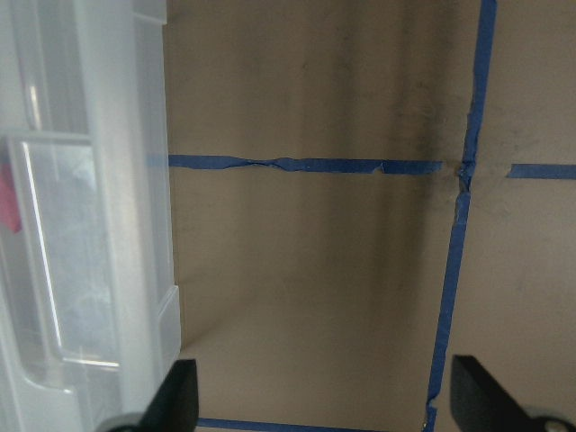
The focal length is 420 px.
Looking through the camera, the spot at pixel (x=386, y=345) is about 34 centimetres away.
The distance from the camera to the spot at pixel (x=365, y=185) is 30 centimetres.
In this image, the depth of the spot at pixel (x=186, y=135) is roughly 30 centimetres.
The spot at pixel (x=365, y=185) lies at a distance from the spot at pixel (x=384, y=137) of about 4 centimetres.
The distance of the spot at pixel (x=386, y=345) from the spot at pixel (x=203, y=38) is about 27 centimetres.
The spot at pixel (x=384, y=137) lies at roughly 29 centimetres from the camera.
